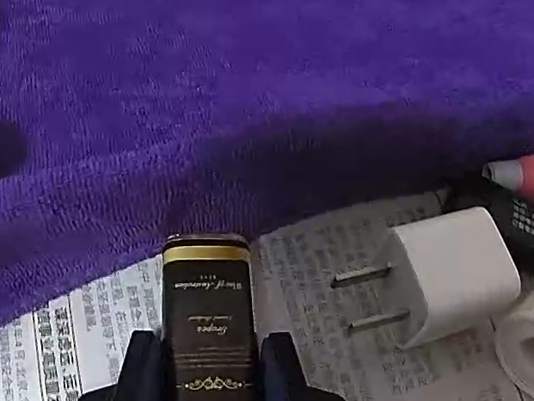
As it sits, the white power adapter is 1.0 inches tall.
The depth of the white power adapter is 4.4 inches.
